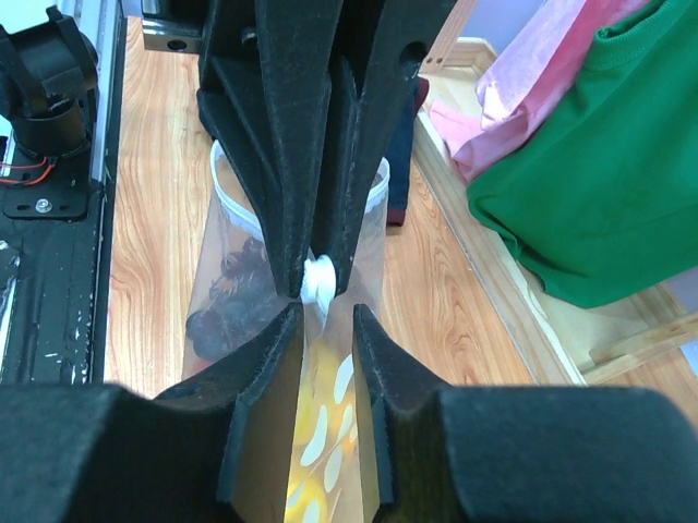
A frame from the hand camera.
The distance between the lens and the surface at (x=653, y=78) is 12.5 inches.
The estimated depth of the surface at (x=411, y=246) from the camera is 21.0 inches.
The surface at (x=640, y=118) lies at a distance from the surface at (x=361, y=67) of about 13.6 inches.
The distance between the camera and the surface at (x=361, y=67) comes out to 4.2 inches.
